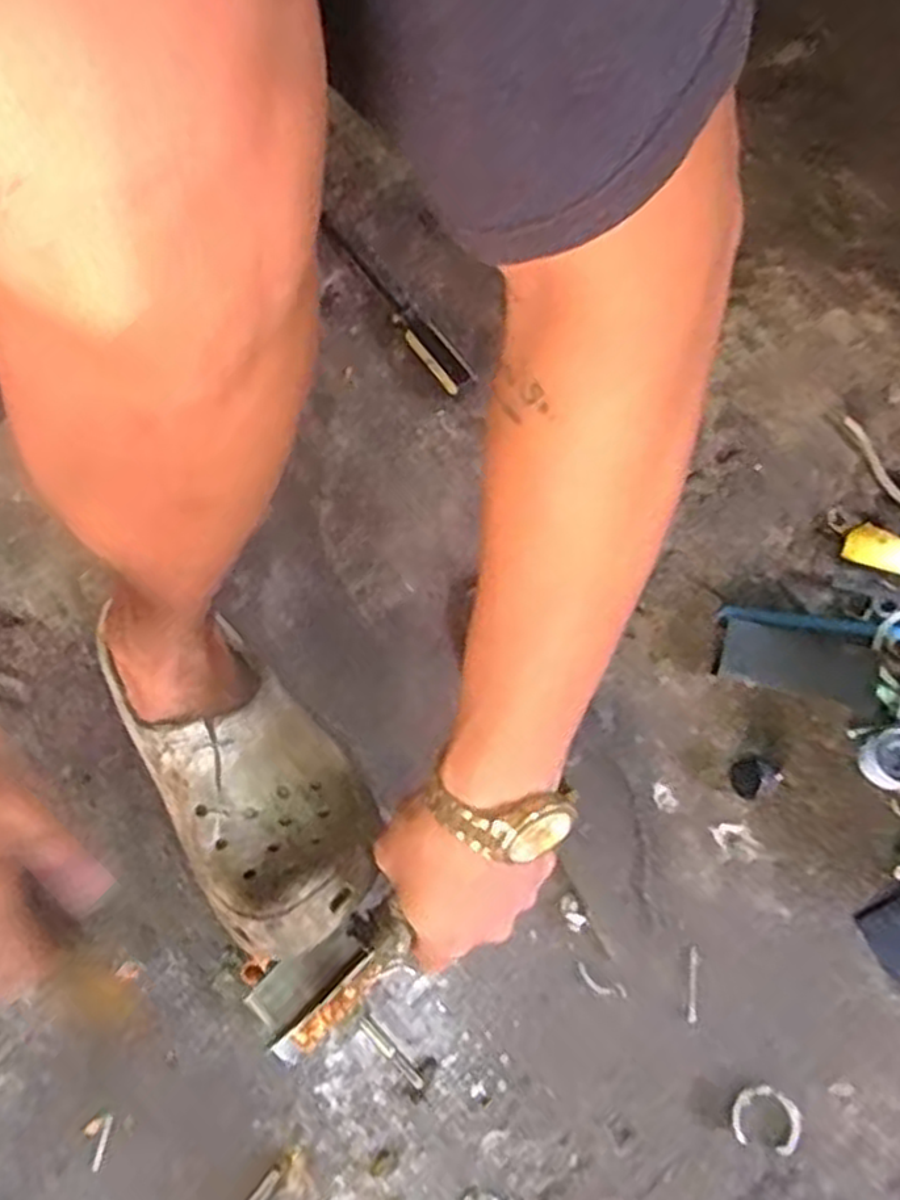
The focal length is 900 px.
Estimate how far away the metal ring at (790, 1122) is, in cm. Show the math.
Endpoints: (727, 1120), (803, 1120)
True size ≈ 4.4 cm
Apparent size = 803 - 727 = 76 px
Depth = focal length · true size / apparent size = 900 · 4.4 / 76 = 52.1 cm
